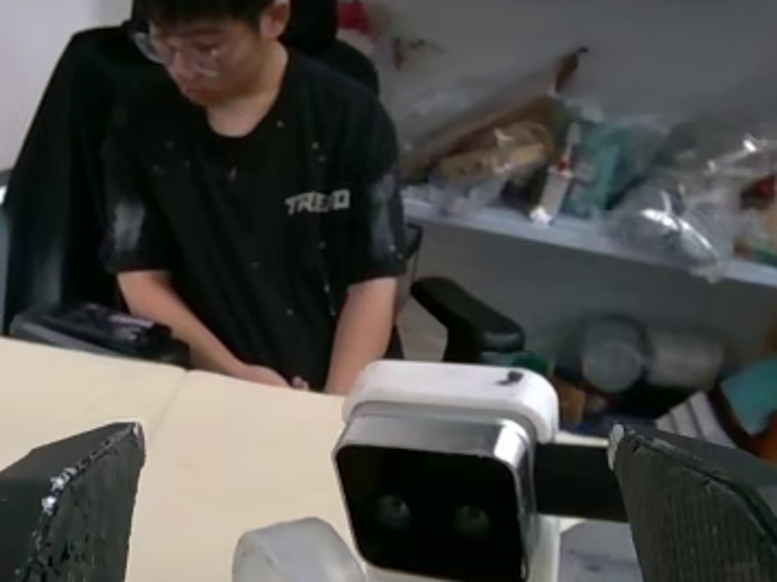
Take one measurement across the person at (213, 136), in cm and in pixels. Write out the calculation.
Real span ≈ 38.7 cm
Edge pixels: (106, 136), (395, 136)
Apparent span = 395 − 106 = 289 px
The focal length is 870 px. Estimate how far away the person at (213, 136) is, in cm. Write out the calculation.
Distance = focal length × real span ÷ apparent span = 870 × 38.7 ÷ 289 = 116.5 cm
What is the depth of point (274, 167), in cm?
110.6
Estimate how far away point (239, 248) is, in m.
1.139
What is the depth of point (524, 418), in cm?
17.7
